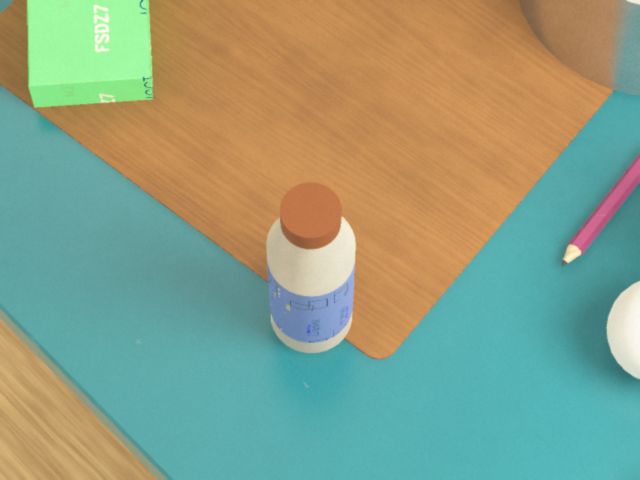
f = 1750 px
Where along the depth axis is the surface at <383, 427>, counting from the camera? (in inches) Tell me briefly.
Close to 37.0 inches.
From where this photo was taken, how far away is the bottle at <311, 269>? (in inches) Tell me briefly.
About 34.0 inches.
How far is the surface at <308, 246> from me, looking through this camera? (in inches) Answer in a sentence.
It's roughly 33.4 inches from the lens.
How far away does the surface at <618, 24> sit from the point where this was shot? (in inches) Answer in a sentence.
The surface at <618, 24> sits about 37.9 inches away.
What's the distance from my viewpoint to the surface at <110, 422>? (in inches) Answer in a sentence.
The surface at <110, 422> sits about 37.2 inches away.
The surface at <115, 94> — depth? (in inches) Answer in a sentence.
I'd say 39.9 inches.
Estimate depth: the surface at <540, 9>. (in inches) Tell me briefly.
About 40.0 inches.
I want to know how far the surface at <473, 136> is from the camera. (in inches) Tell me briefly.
Depth: 39.9 inches.
